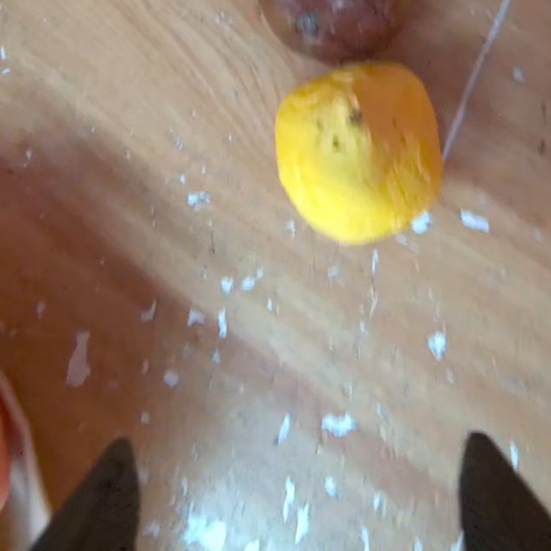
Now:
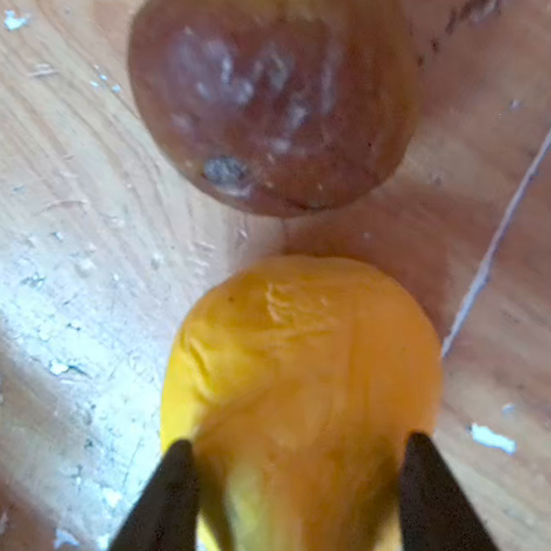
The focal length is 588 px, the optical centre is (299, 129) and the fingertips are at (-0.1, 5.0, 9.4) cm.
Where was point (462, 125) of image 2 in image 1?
[441, 27]
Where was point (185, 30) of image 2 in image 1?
out of view
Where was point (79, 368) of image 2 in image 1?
[205, 198]
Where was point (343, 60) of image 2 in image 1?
out of view
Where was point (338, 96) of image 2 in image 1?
out of view
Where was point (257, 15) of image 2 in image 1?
out of view
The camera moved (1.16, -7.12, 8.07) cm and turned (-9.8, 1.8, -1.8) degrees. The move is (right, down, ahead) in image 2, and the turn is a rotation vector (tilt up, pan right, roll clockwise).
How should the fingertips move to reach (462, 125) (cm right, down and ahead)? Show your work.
Match in image 1: (441, 27)
Lens distortion: small
Without the rotation = (441, 27) rotated by (9.8, -1.8, 1.8) degrees = (432, -75)
Shift in y = -75 − 125 = -200 px
Pixels from centre = -75 − 129 = -204 px
Depth = (focal length × move down − pixels from centre × move ahead) ÷ shift = (588 × (-7.12) − (-204) × 8.07) ÷ (-200) = (-4186.56 − (-1646.28)) ÷ (-200) = -2540.28 ÷ (-200) = 12.7 cm
Right of the camera = (x − centre x) × depth ÷ focal length = (462 − 299) × 12.7 ÷ 588 = 3.5 cm
Down from the camera = (y − centre y) × depth ÷ focal length = (125 − 129) × 12.7 ÷ 588 = -0.1 cm
From the fingertips = (right, down, depth) − fingertips = (3.5, -0.1, 12.7) − (-0.1, 5.0, 9.4) = (3.6, -5.1, 3.3) cm
If I closed now, would that point be between the fingertips? no
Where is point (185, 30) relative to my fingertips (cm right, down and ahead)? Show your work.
Match in image 1: out of view, so can't triangulate
Estimated depth ≈ 9.0 cm
Right of the camera = (x − centre x) × depth ÷ focal length = (185 − 299) × 9.0 ÷ 588 = -1.7 cm
Down from the camera = (y − centre y) × depth ÷ focal length = (30 − 129) × 9.0 ÷ 588 = -1.5 cm
From the fingertips = (right, down, depth) − fingertips = (-1.7, -1.5, 9.0) − (-0.1, 5.0, 9.4) = (-1.6, -6.5, -0.4) cm
If I closed now, would that point be between the fingertips? no
